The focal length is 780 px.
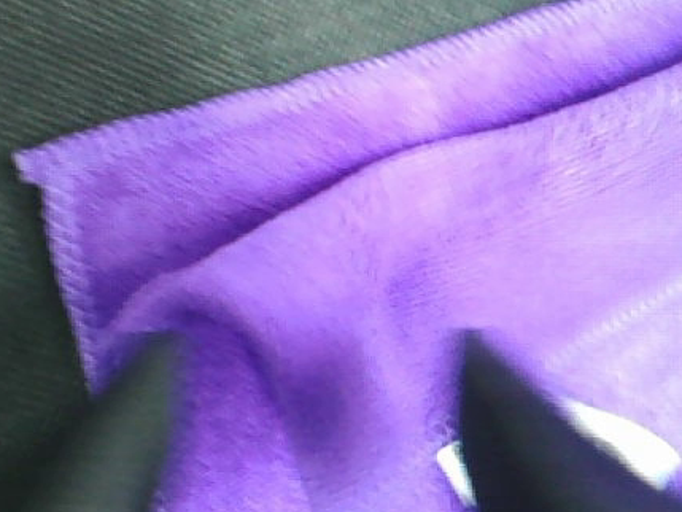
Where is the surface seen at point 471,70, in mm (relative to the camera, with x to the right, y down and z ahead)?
(28, -39, 165)

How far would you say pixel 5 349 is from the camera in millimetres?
140

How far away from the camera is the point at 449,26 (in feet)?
0.538

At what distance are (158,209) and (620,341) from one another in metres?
0.114

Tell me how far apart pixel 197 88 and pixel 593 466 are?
96 mm

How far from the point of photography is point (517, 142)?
0.548ft

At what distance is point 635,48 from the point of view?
177 millimetres

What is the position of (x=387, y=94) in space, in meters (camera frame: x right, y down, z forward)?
(0.010, -0.033, 0.159)

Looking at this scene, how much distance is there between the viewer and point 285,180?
0.507ft

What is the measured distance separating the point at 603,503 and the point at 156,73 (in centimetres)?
10.4

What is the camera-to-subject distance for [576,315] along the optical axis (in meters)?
0.185

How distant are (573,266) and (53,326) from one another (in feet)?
0.368

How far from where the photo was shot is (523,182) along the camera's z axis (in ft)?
0.561

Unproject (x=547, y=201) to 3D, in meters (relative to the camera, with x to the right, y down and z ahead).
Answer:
(0.046, -0.012, 0.175)

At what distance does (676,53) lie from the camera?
0.181 m

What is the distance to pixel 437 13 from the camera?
16.3 centimetres

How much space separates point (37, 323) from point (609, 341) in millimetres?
128
